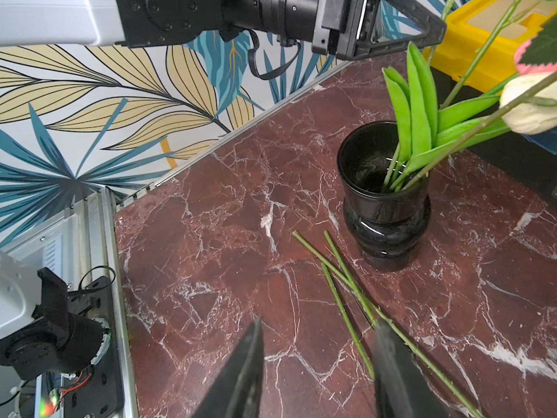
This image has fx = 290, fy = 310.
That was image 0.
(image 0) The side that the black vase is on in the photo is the right.
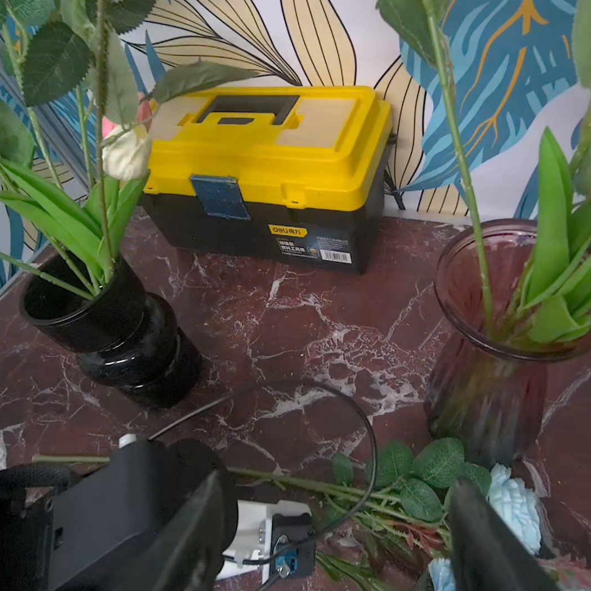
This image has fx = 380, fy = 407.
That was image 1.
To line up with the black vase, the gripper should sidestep left.
